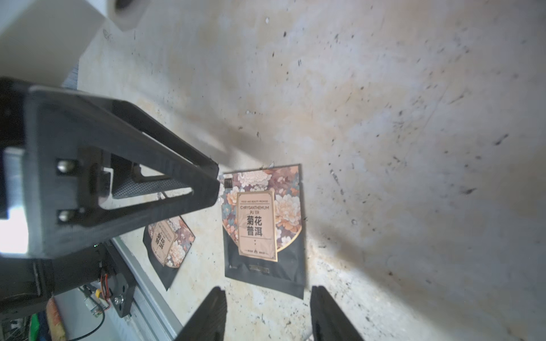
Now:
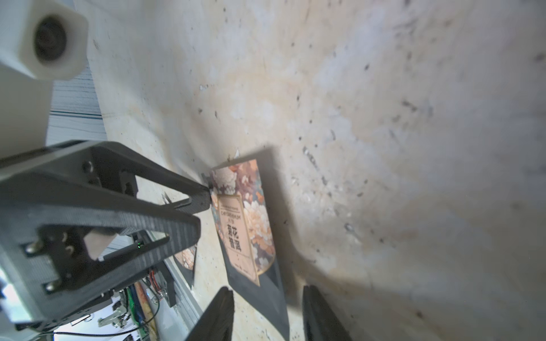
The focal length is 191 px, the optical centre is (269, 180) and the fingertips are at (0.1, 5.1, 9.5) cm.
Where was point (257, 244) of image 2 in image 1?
[282, 227]
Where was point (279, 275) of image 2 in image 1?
[298, 248]
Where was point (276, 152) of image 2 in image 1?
[309, 169]
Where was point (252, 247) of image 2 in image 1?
[276, 229]
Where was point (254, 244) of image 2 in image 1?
[279, 227]
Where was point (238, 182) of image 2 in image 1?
[272, 181]
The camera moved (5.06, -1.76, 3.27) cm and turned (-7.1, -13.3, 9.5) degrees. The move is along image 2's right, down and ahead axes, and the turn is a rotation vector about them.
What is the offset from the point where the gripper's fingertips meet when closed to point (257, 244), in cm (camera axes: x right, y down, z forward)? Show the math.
In image 1: (282, 227)
Lens distortion: small
Corrected for the turn = (282, 227) rotated by (7.1, 13.3, -9.5) degrees = (333, 198)
Parallax in x = 333 − 257 = 76 px
Pixels from centre = 333 − 269 = 64 px
Depth = (focal length × move right − pixels from centre × move ahead) / parallax = (191 × 5.06 − 64 × 3.27) / 76 = (966.46 − 209.28) / 76 = 757.18 / 76 = 10.0 cm
Right of the camera ≈ -0.6 cm
Down from the camera ≈ 3.1 cm
Offset = (right, down, depth) − fingertips = (-0.6, 3.1, 10.0) − (0.1, 5.1, 9.5) = (-0.7, -2.0, 0.5) cm
Between the fingers? maybe
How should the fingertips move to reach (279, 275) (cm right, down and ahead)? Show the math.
In image 1: (298, 248)
Lens distortion: small
Corrected for the turn = (298, 248) rotated by (7.1, 13.3, -9.5) degrees = (353, 217)
Parallax in x = 353 − 279 = 74 px
Pixels from centre = 353 − 269 = 84 px
Depth = (focal length × move right − pixels from centre × move ahead) / parallax = (191 × 5.06 − 84 × 3.27) / 74 = (966.46 − 274.68) / 74 = 691.78 / 74 = 9.3 cm
Right of the camera ≈ 0.5 cm
Down from the camera ≈ 4.3 cm
Offset = (right, down, depth) − fingertips = (0.5, 4.3, 9.3) − (0.1, 5.1, 9.5) = (0.4, -0.8, -0.2) cm
Between the fingers? yes
